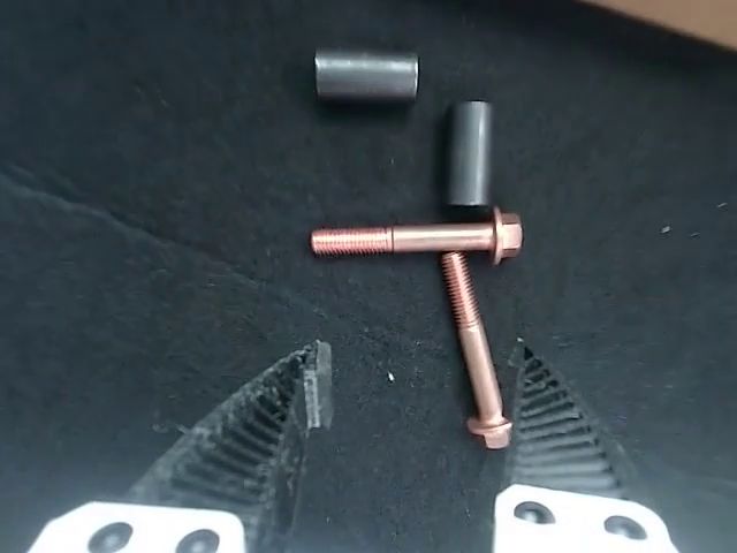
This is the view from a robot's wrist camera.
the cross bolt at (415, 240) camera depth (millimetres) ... 198
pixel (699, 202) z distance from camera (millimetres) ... 198
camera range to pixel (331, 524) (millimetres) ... 224
